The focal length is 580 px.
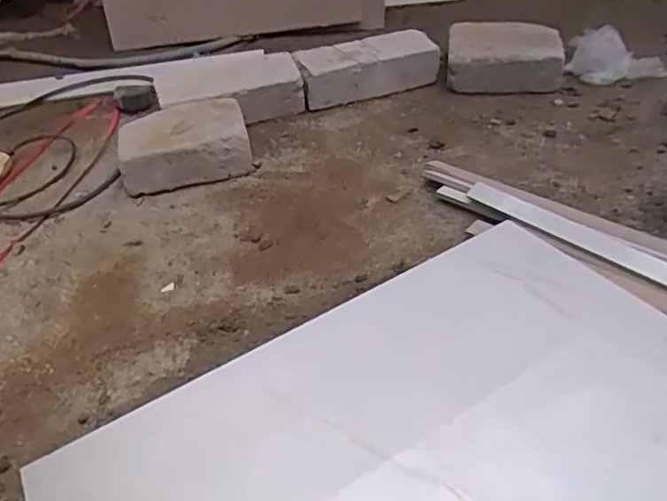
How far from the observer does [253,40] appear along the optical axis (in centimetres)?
139.8

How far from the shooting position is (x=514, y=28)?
1199 mm

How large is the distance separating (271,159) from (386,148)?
0.640 feet

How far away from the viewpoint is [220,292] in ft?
2.43

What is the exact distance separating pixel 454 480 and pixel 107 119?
964 mm

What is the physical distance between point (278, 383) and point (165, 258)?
34.1cm

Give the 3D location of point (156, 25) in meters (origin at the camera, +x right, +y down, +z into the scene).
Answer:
(-0.430, -0.544, 1.375)

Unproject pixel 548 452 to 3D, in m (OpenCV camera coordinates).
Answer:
(0.169, 0.160, 0.480)

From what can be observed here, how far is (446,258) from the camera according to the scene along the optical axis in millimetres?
682

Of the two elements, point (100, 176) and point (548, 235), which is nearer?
point (548, 235)

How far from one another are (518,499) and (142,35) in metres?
1.32

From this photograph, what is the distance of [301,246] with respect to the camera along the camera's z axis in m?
0.80

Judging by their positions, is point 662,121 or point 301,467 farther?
point 662,121

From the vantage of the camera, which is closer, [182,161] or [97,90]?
[182,161]

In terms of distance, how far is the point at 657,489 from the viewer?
451 mm

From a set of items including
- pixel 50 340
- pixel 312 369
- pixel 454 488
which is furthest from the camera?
pixel 50 340

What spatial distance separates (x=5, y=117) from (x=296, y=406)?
3.336 feet

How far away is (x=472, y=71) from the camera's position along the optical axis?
3.740ft

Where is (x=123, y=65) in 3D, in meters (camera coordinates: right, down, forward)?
(-0.497, -0.437, 1.342)

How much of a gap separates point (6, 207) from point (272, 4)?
79.1cm

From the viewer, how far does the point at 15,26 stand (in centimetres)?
169.7

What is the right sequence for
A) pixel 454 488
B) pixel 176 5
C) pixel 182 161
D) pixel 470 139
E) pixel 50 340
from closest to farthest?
pixel 454 488 < pixel 50 340 < pixel 182 161 < pixel 470 139 < pixel 176 5

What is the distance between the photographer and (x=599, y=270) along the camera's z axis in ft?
2.22
